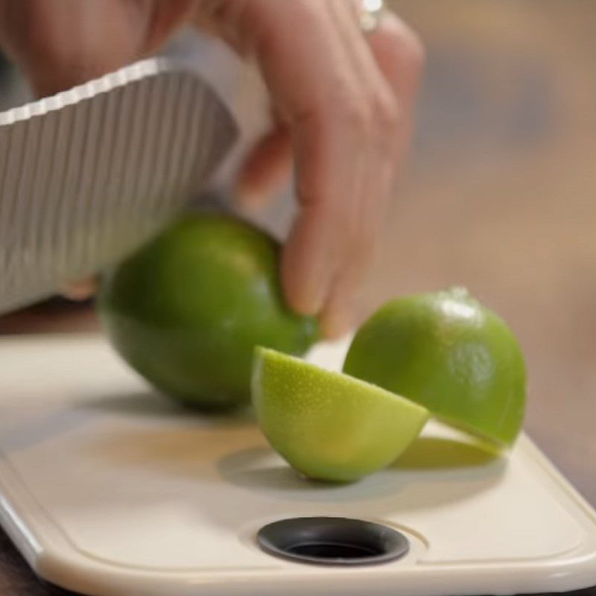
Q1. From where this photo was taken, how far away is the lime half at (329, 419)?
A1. approx. 0.628 meters

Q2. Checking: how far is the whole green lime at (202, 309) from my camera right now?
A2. approx. 0.689 meters

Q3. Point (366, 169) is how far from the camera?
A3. approx. 0.736 meters

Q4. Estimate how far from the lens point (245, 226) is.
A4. approx. 0.711 meters

